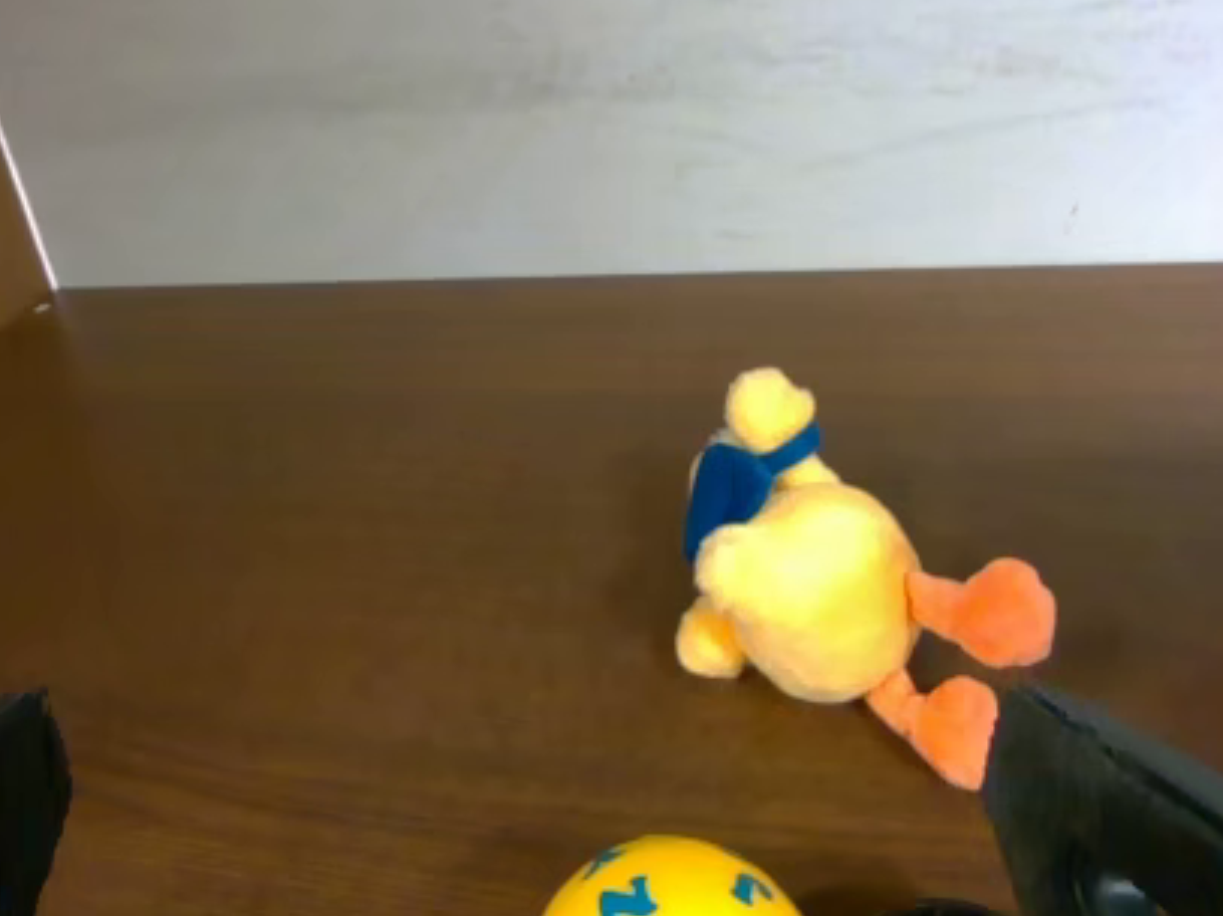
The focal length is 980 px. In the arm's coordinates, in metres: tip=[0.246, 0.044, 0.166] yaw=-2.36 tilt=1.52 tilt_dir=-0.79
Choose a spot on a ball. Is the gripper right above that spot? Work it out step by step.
Ball: at (667, 887)
Where the gripper would land: below the image
Error right in the image ~ 0.016 m
Error up in the image ~ 0.059 m
Image right, in the arm's axes = (cos(yaw), sin(yaw)) = (cos(-2.36), sin(-2.36)) = (-0.710, -0.704)
Image up, in the arm's axes = (-sin(yaw), cos(yaw)) = (0.704, -0.710)
Move = error right * image right + error up * image up = 0.016 * (-0.710, -0.704) + 0.059 * (0.704, -0.710) = (0.030, -0.053) m
New position = tip + move = (0.246, 0.044) + (0.030, -0.053) = (0.276, -0.009) m
Distance to move = sqrt(0.030**2 + (-0.053)**2) = 0.061 m
Lined up (within 0.02 m)? 0.061 >= 0.02, so no
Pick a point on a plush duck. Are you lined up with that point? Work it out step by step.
Plush duck: at (814, 607)
Where the gripper would land: below the image
Error right in the image ~ 0.070 m
Error up in the image ~ 0.156 m
Image right, in the arm's axes = (cos(yaw), sin(yaw)) = (cos(-2.36), sin(-2.36)) = (-0.710, -0.704)
Image up, in the arm's axes = (-sin(yaw), cos(yaw)) = (0.704, -0.710)
Move = error right * image right + error up * image up = 0.070 * (-0.710, -0.704) + 0.156 * (0.704, -0.710) = (0.060, -0.160) m
New position = tip + move = (0.246, 0.044) + (0.060, -0.160) = (0.306, -0.116) m
Distance to move = sqrt(0.060**2 + (-0.160)**2) = 0.171 m
Lined up (within 0.02 m)? 0.171 >= 0.02, so no
